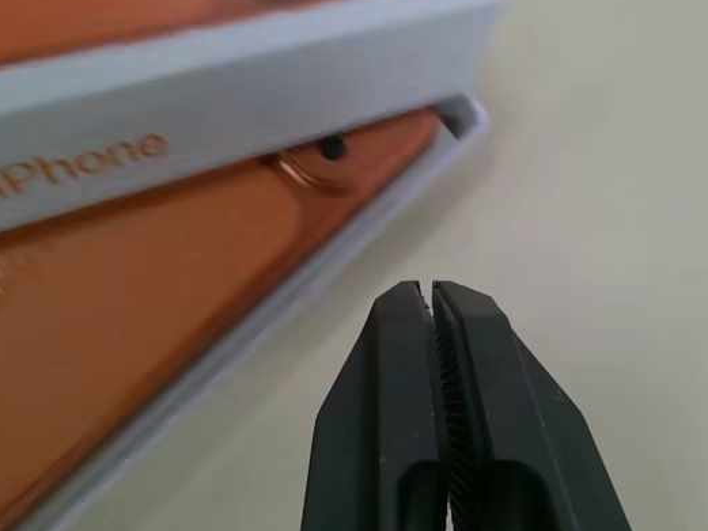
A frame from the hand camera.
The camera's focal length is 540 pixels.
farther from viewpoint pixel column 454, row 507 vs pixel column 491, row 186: Pixel column 491, row 186.
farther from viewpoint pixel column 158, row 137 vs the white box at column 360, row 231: The white box at column 360, row 231.
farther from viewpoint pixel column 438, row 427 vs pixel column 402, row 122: Pixel column 402, row 122.
